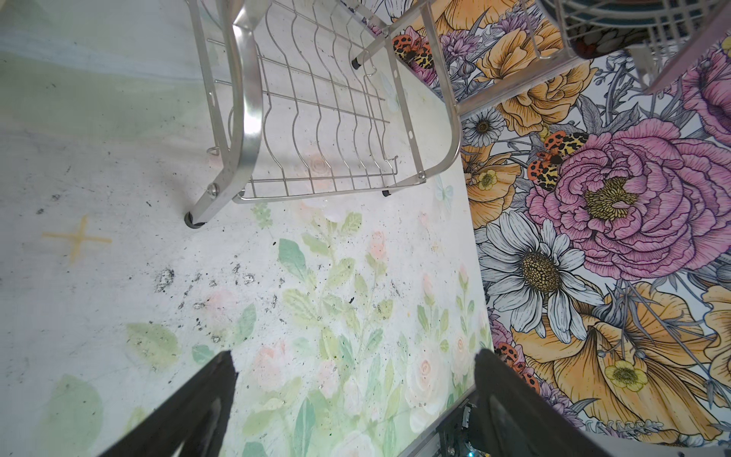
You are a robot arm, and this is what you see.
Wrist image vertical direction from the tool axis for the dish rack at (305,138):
Up
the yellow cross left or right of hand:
Left
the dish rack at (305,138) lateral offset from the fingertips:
6.5 centimetres left
